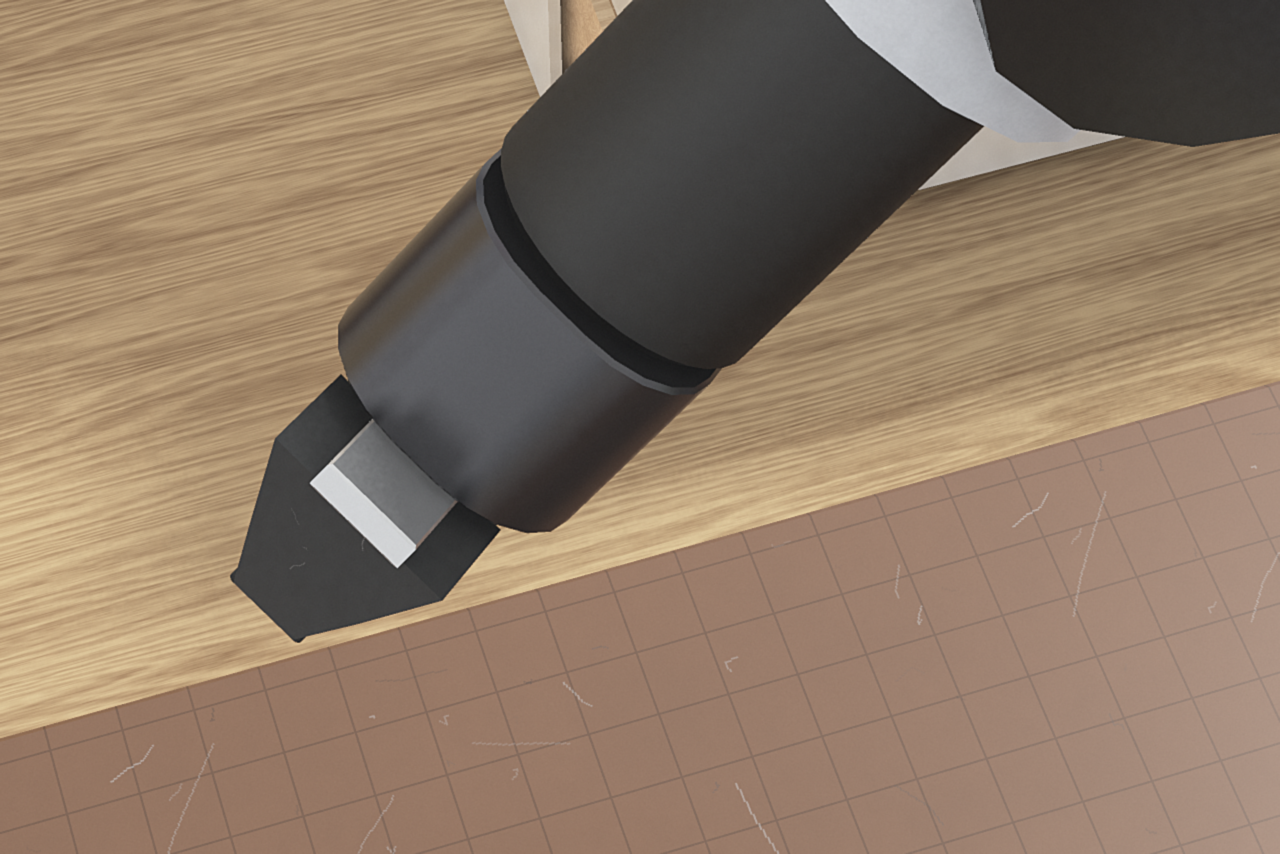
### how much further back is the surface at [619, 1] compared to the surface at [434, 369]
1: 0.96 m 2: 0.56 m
1

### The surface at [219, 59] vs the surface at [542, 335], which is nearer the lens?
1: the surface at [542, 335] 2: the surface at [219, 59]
1

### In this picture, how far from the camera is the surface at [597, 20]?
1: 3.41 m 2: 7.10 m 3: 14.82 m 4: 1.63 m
4

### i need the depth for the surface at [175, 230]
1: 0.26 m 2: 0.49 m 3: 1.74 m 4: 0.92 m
3

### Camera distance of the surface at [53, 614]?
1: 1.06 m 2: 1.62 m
2

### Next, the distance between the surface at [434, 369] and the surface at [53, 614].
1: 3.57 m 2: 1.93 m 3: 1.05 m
3

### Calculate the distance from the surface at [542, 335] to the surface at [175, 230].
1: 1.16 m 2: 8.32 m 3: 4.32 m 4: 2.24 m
1

